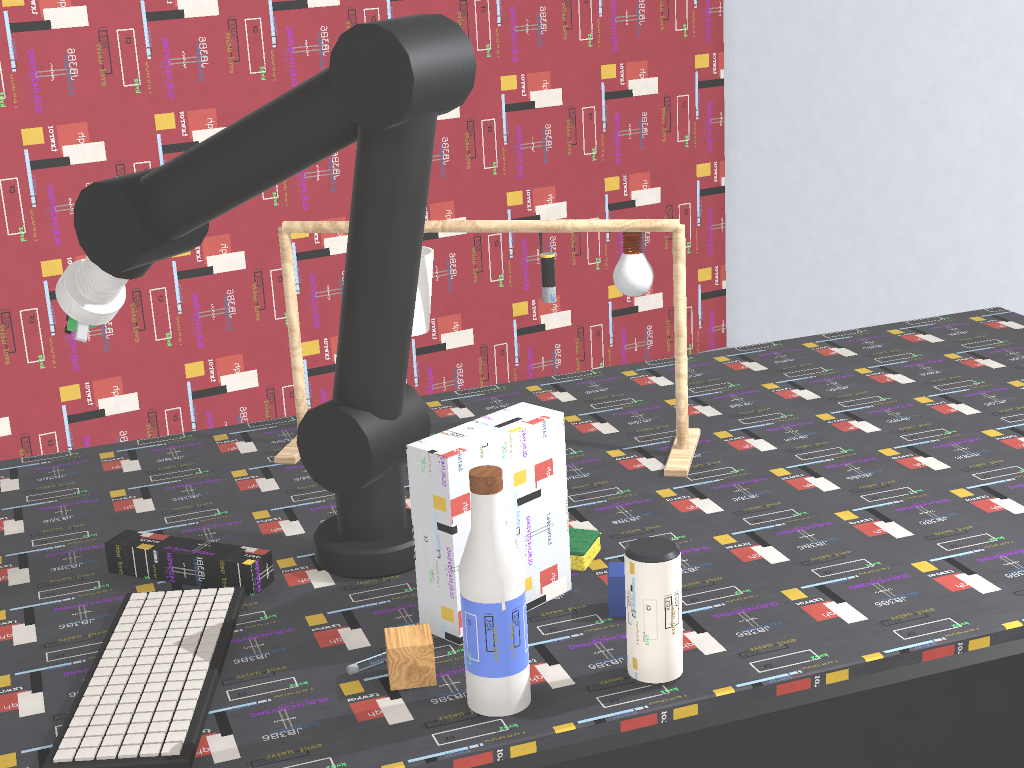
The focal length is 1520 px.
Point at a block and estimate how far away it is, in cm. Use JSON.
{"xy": [410, 656], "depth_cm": 145.3}
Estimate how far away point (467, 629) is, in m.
1.391
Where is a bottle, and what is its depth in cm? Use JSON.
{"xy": [493, 604], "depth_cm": 136.9}
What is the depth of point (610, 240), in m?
5.360
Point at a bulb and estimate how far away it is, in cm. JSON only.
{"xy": [633, 267], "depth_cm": 195.1}
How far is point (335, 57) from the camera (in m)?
1.524
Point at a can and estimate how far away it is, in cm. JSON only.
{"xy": [653, 610], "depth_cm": 141.5}
